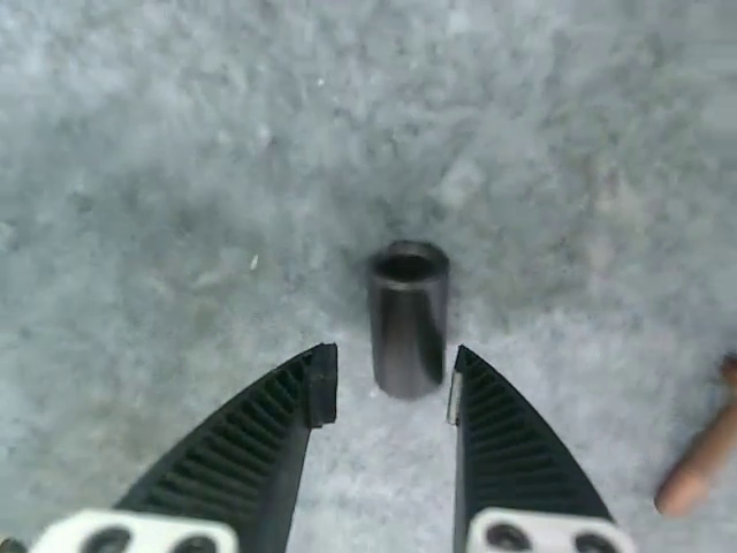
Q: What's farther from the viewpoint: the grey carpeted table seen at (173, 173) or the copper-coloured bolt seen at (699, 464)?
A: the copper-coloured bolt
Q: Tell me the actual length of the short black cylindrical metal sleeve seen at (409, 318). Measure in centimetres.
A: 3.7 centimetres
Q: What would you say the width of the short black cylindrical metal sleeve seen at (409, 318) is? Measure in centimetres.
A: 1.7 centimetres
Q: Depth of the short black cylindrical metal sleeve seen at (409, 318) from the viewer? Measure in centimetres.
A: 11.0 centimetres
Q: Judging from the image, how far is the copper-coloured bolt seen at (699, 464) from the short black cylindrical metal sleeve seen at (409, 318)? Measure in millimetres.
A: 109 millimetres
